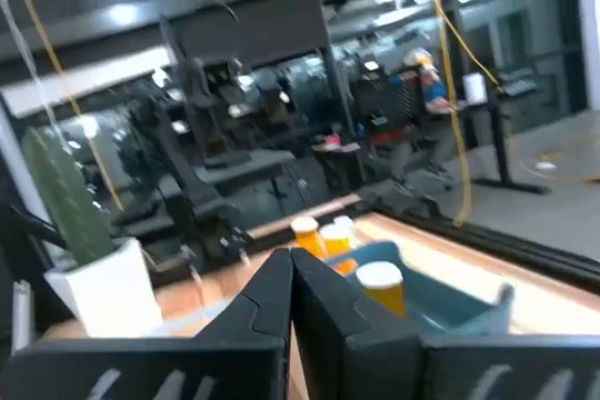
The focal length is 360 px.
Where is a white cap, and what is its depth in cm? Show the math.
Position in the image: (379, 276)
Endpoints: (359, 278), (400, 271)
Size in the image = sqrt((400 - 359)**2 + (278 - 271)**2) = 42 px
Actual size ~ 4.5 cm
Distance = focal length * actual size / size in the image = 360 * 4.5 / 42 = 38.6 cm
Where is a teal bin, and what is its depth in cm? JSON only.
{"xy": [446, 311], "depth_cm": 38.2}
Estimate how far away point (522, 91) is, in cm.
257.5
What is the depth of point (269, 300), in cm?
7.1
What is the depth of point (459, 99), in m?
2.744
